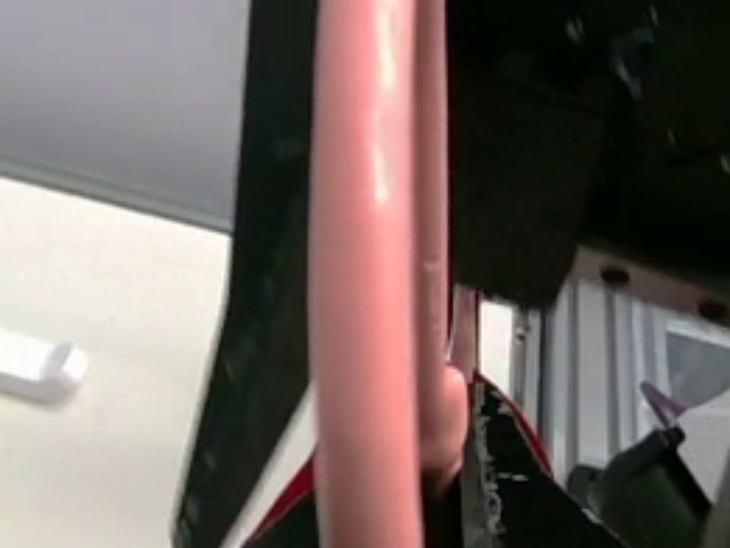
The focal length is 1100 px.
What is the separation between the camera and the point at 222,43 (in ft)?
2.546

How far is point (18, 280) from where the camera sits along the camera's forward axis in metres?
0.725

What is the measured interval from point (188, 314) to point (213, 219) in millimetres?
144

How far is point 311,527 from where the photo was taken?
9.5 centimetres

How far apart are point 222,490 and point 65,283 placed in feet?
1.907

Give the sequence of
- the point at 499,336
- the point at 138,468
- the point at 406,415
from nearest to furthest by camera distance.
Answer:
the point at 406,415
the point at 138,468
the point at 499,336

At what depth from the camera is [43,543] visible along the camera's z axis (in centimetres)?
59.8

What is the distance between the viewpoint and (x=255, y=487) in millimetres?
180

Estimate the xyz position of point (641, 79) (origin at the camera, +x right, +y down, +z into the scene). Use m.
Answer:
(0.043, -0.031, 0.169)

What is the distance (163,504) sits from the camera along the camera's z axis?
632 millimetres

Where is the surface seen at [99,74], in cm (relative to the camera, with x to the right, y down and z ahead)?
(-19.4, -14.5, 80.5)

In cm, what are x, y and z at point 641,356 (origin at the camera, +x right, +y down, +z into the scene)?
(20.1, 6.0, 79.9)

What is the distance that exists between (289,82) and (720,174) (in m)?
0.070

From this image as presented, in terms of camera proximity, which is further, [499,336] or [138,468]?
[499,336]

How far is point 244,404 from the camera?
0.177 m

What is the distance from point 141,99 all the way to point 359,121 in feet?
2.552

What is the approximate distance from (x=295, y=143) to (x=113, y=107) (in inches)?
27.00

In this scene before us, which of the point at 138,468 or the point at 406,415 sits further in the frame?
the point at 138,468

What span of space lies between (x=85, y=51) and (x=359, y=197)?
0.771 metres

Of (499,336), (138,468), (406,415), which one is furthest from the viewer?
(499,336)

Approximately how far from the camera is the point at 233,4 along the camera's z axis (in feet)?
2.477

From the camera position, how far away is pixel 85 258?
0.754 metres
